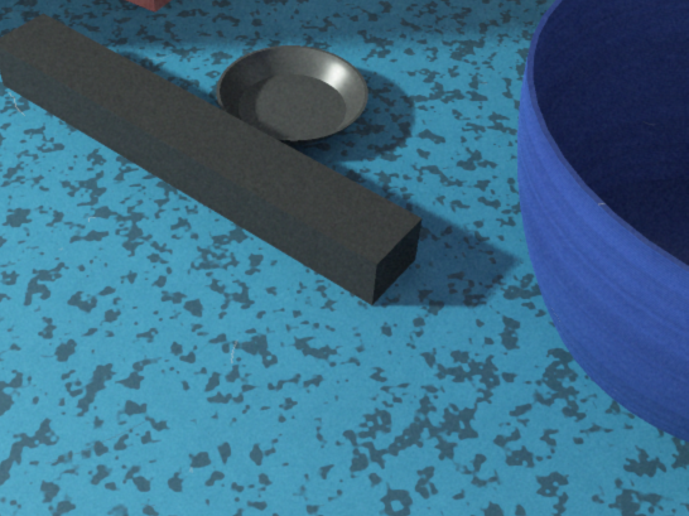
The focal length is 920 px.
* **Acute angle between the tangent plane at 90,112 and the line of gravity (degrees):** 0°
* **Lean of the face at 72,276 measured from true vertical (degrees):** 90°
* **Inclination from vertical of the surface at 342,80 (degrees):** 42°
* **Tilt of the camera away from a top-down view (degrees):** 42°
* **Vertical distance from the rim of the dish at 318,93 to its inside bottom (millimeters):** 7 millimeters
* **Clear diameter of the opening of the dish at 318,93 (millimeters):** 50 millimeters
